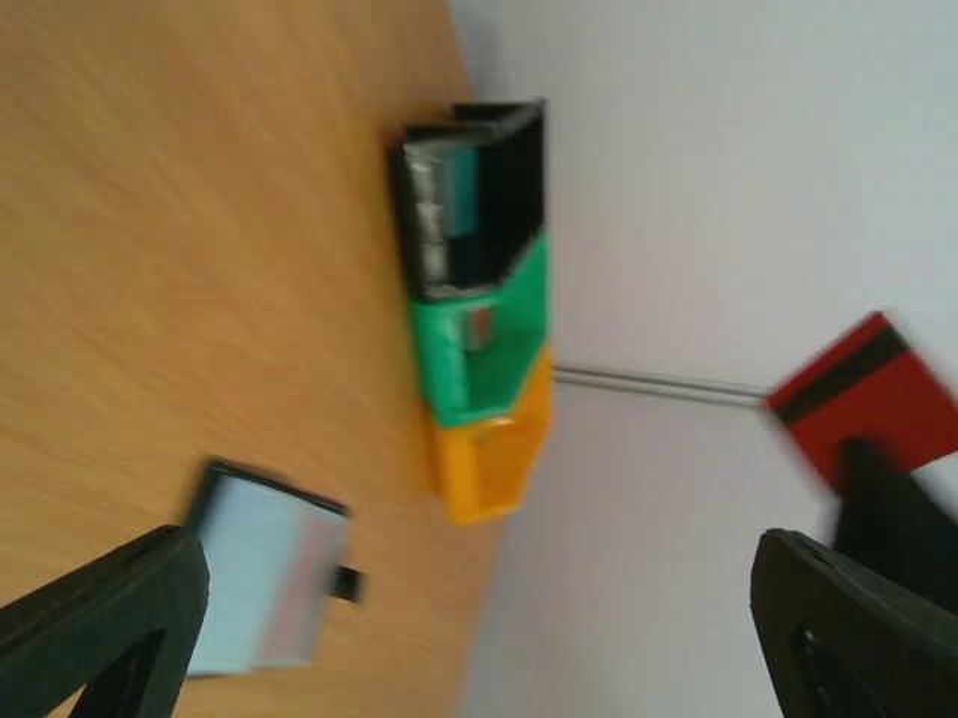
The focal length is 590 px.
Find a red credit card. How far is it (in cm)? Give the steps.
Position in the image: (865, 388)
Opposite edges: (811, 462), (928, 371)
Span in the image = √((928 - 811)² + (462 - 371)²) = 148 px
Real span ≈ 5.8 cm
Depth = focal length × real span / span in the image = 590 × 5.8 / 148 = 23.1 cm
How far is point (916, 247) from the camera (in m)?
0.588
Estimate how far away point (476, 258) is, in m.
0.496
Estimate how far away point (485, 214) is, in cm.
55.8
